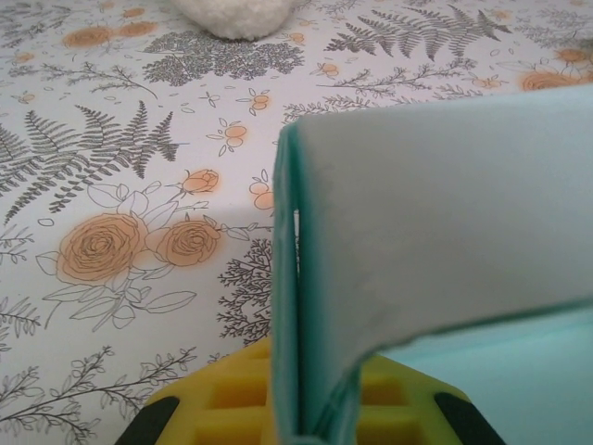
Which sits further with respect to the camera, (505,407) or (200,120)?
(200,120)

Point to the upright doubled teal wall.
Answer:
[289, 278]

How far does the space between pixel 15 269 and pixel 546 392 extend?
219 mm

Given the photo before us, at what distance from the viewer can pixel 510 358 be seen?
0.128m

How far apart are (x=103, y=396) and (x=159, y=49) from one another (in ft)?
0.864

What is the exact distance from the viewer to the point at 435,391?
6.4 centimetres

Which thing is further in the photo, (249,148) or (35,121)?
(35,121)

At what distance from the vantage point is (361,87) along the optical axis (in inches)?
9.73

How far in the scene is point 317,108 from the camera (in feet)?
0.761

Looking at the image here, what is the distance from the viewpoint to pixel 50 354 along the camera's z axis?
13.6 centimetres

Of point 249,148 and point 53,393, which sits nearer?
point 53,393

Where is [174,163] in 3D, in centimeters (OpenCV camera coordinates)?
(-7.0, -3.3, 20.3)

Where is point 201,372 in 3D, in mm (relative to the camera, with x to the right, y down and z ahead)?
(-20, 30, 73)

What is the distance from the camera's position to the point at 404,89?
0.804 ft

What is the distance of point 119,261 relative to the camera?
0.530 ft

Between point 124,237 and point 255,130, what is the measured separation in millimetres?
98

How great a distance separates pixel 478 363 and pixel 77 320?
0.155 meters

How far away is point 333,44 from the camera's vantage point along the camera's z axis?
28.8 cm
